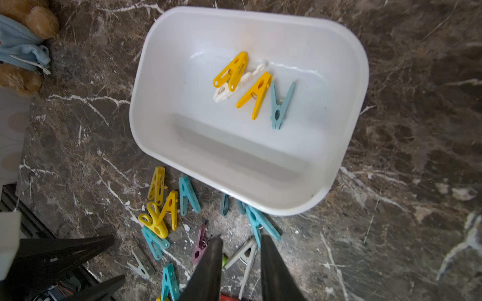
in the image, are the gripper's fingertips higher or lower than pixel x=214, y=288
In the image, the gripper's fingertips appear higher than pixel x=214, y=288.
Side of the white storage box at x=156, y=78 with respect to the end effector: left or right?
Looks like left.
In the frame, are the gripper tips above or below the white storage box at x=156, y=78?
The gripper tips appear below the white storage box at x=156, y=78 in the frame.
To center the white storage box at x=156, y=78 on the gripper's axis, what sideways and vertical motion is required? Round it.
Move the gripper 0.12 m left and 0.07 m up.
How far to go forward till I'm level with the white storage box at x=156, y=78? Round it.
Something like 0.18 m.
